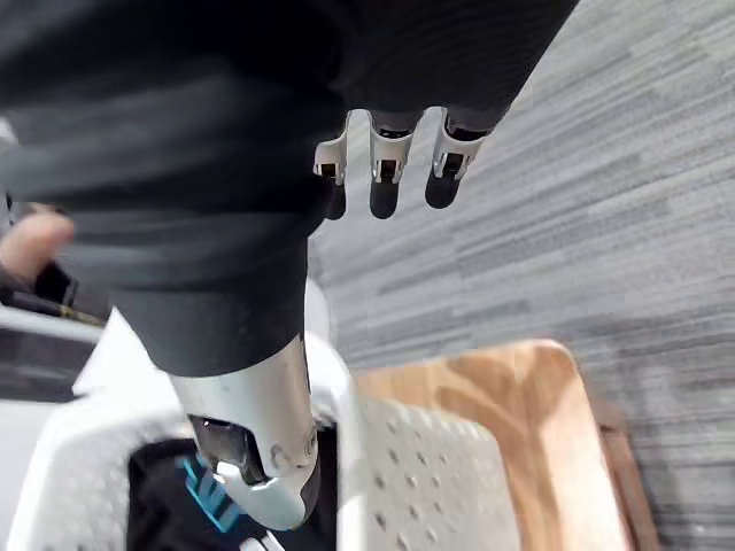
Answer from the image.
Q1. I need to know which is nearer the camera, the spot at (520, 495) or the spot at (105, 144).
A1. The spot at (105, 144).

Q2. depth of the spot at (691, 377)
Measure in centimeters.
A2. 43.2 cm.

Q3. Let me know the depth of the spot at (291, 490). Measure in centimeters.
A3. 6.9 cm.

